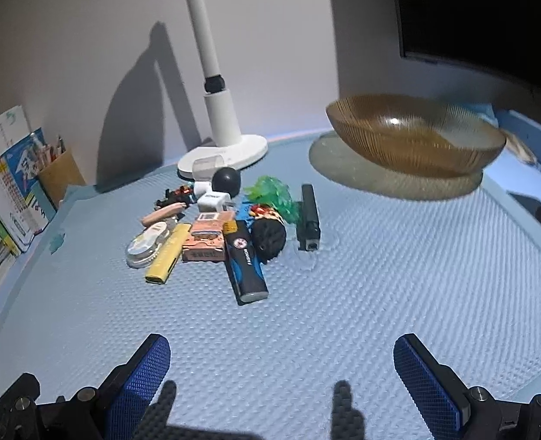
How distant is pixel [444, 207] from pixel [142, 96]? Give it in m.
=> 0.559
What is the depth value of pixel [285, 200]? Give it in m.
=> 0.265
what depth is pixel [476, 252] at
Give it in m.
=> 0.201
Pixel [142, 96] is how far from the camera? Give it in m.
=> 0.467
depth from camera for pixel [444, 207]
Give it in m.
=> 0.262
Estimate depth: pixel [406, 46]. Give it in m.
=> 0.349
